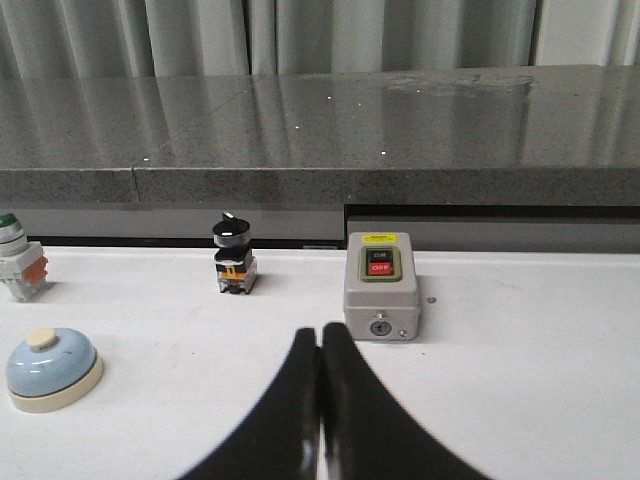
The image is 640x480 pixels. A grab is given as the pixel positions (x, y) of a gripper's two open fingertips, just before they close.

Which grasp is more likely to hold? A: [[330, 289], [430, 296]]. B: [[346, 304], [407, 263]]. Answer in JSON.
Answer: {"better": "A", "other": "too_narrow"}

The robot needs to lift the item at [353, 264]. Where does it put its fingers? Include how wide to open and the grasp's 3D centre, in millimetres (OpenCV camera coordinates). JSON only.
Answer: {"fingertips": [[334, 286], [426, 288]], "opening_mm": 78, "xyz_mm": [54, 51, 426]}

